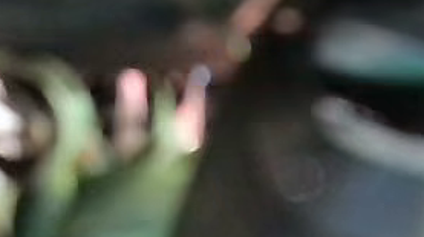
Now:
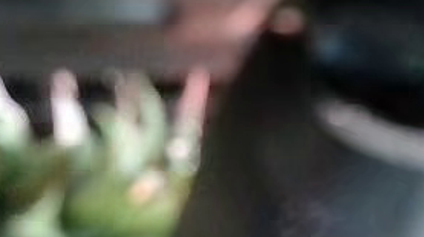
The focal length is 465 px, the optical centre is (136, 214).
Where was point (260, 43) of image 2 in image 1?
on the gripper
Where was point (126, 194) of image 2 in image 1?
moved
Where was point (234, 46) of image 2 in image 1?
on the gripper
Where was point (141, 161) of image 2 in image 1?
moved
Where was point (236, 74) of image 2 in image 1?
on the gripper
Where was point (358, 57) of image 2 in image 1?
on the gripper
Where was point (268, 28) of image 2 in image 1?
on the gripper
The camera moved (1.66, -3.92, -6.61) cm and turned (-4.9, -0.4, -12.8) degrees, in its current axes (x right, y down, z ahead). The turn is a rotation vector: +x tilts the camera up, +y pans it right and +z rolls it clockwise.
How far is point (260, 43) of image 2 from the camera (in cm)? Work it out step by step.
Match in image 1: it moves with the camera, so can't triangulate
Depth: about 5.8 cm
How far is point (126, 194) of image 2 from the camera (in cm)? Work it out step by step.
Match in image 1: it moved, so can't triangulate
Depth: about 12.0 cm
